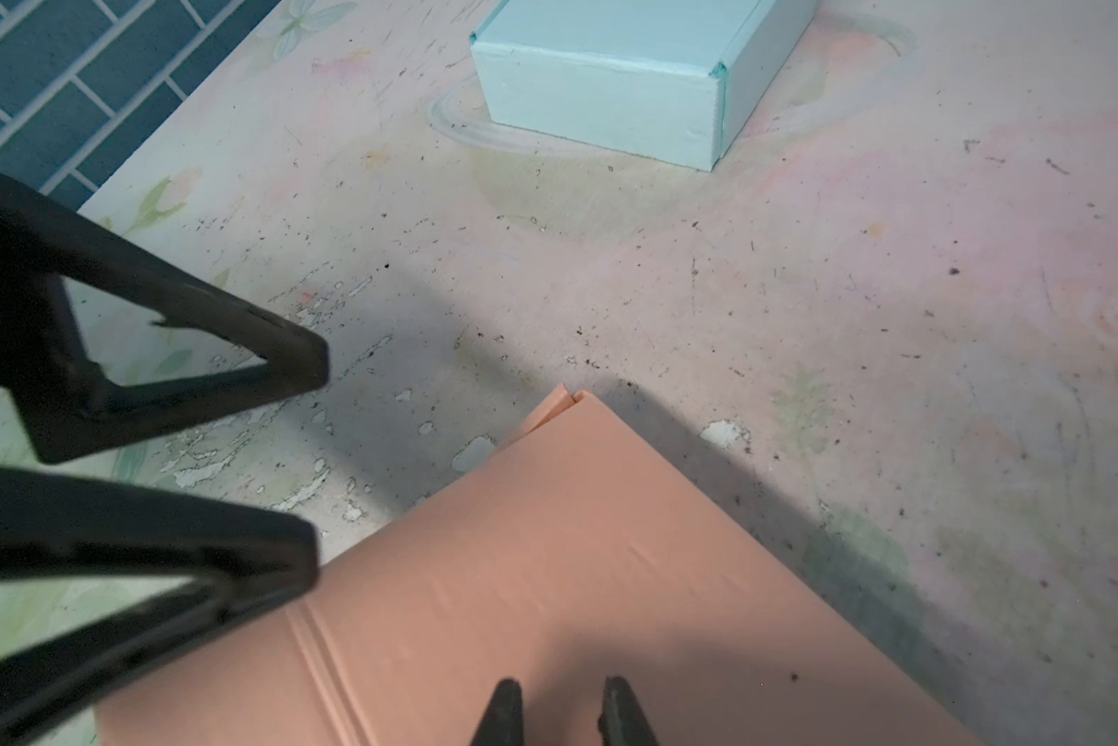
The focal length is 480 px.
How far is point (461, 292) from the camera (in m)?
0.251
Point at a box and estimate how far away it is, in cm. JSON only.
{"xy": [644, 71], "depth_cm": 21.8}
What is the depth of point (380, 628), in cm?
11.2
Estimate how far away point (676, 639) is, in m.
0.109
